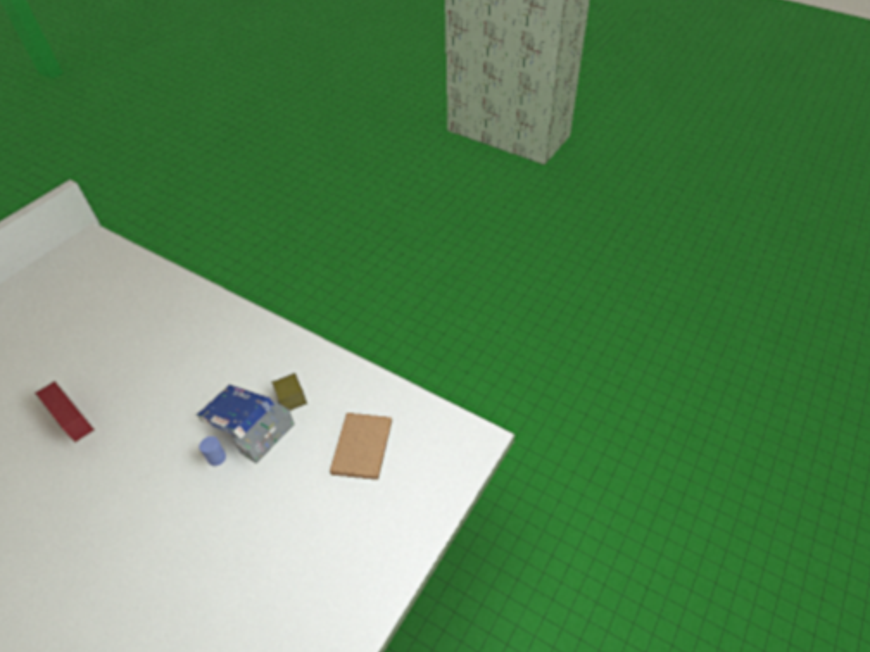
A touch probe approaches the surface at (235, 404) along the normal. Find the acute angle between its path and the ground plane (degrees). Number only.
66

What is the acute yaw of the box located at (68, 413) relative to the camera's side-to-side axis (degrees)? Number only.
45

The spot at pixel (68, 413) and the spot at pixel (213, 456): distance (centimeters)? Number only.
26

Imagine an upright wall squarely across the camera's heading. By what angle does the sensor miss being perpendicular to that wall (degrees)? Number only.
40

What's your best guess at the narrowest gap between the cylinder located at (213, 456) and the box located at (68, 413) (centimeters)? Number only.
21

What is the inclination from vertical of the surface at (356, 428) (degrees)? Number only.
90

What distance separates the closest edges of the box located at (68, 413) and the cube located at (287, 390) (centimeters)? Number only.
30

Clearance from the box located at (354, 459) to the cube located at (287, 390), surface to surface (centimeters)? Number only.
8

